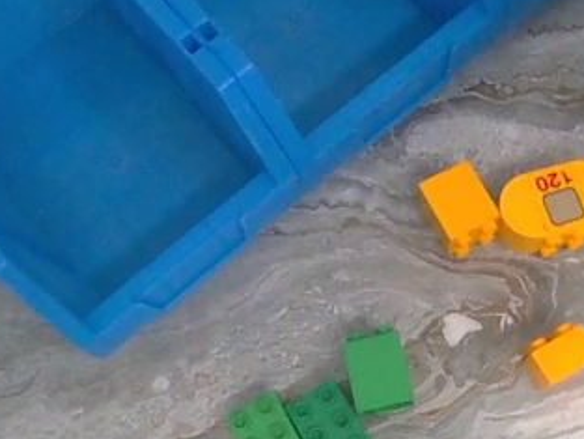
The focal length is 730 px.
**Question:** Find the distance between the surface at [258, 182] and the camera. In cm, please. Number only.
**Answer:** 41.0

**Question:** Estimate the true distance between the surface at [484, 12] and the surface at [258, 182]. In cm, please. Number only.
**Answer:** 16.0

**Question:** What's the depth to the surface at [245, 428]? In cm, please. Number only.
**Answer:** 39.9

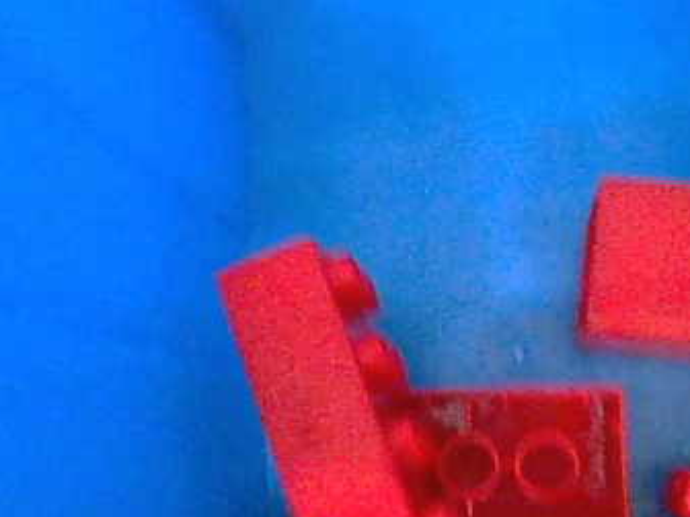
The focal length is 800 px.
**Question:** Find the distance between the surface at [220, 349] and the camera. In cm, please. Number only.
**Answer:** 17.2

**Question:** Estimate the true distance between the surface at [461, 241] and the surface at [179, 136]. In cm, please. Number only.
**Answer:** 7.0

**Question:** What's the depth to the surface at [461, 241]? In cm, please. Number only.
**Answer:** 19.4

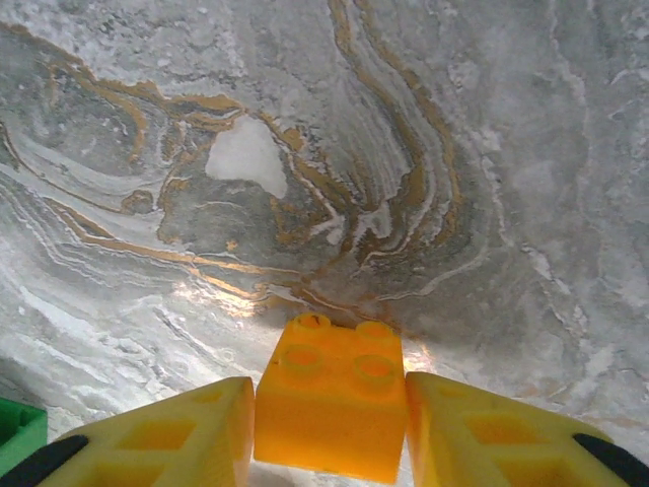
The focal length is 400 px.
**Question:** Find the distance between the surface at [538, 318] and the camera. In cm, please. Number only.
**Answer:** 10.1

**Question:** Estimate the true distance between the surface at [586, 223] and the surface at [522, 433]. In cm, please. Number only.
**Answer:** 5.3

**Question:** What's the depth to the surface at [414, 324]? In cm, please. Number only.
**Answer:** 10.6

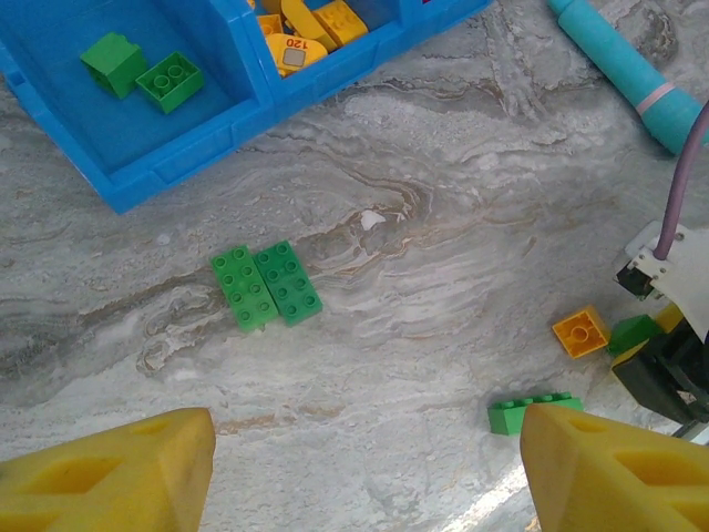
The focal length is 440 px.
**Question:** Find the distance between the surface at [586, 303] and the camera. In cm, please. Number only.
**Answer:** 39.1

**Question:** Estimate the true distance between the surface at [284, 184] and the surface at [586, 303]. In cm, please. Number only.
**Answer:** 29.4

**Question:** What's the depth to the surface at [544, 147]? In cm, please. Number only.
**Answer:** 43.6

